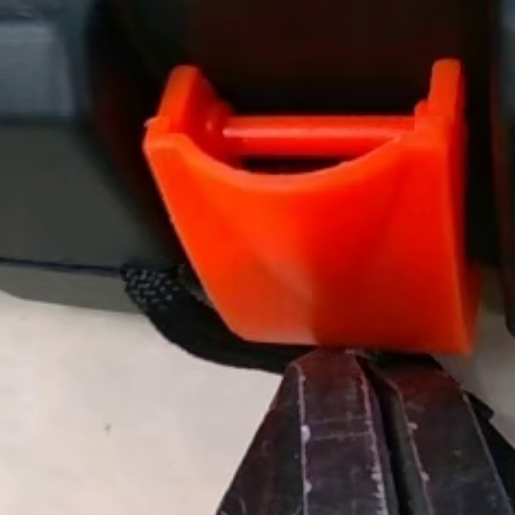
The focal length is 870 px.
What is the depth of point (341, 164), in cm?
6.6
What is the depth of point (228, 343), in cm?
9.6
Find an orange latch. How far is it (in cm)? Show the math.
Pixel: (343, 252)
Endpoints: (170, 212), (464, 207)
Apparent size = √((464 - 170)² + (212 - 207)²) = 294 px
Physical size ≈ 2.5 cm
Distance from the camera = focal length · physical size / apparent size = 870 · 2.5 / 294 = 7.4 cm
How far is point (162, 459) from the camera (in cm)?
11.8
